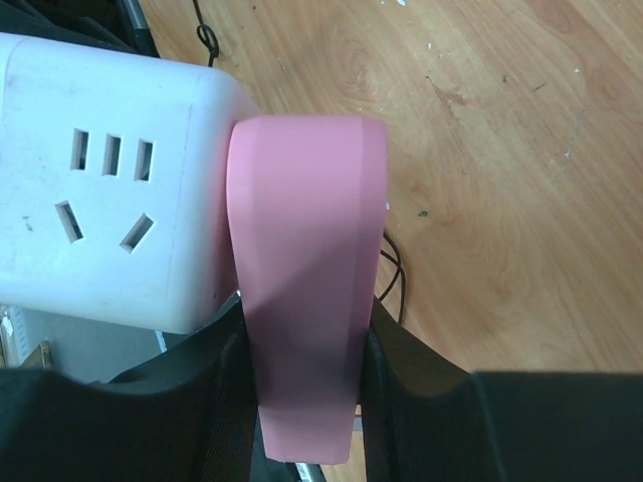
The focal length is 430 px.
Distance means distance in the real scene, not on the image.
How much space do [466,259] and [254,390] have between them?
155 millimetres

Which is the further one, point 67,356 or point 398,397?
point 67,356

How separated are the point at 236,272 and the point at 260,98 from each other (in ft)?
0.88

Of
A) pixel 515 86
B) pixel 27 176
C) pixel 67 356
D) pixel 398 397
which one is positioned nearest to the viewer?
pixel 398 397

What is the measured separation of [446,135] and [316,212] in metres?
0.18

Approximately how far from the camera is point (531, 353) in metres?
0.21

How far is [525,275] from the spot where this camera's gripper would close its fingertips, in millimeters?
125

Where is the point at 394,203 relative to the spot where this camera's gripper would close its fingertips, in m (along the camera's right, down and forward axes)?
(0.048, -0.042, 0.114)

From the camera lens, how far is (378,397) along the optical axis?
8.6 centimetres

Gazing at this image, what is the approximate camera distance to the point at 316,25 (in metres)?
0.30

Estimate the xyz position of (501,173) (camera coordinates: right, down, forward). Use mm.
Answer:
(94, -36, 223)

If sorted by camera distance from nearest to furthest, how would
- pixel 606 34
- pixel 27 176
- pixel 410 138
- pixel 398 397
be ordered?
pixel 398 397, pixel 27 176, pixel 606 34, pixel 410 138

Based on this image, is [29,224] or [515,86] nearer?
[29,224]

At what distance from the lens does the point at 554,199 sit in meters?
0.21

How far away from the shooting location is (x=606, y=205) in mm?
194

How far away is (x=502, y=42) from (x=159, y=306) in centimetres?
22.0

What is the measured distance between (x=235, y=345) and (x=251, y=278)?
17mm

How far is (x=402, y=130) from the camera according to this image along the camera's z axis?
0.853 feet

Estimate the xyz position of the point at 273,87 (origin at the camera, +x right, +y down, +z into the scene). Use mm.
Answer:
(-36, -117, 331)

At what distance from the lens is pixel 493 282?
0.739 ft

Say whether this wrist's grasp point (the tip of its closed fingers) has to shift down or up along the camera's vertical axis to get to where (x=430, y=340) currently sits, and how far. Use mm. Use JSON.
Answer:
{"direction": "down", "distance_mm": 39}

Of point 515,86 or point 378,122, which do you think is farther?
point 515,86

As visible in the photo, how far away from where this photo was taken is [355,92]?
0.28 meters

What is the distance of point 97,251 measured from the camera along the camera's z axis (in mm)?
88

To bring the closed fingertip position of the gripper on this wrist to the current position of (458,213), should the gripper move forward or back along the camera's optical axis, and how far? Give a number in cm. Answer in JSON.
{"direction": "forward", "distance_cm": 8.8}

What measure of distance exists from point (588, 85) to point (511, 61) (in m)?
0.04

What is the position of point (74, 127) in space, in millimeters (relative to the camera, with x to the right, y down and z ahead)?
(-48, -22, 85)
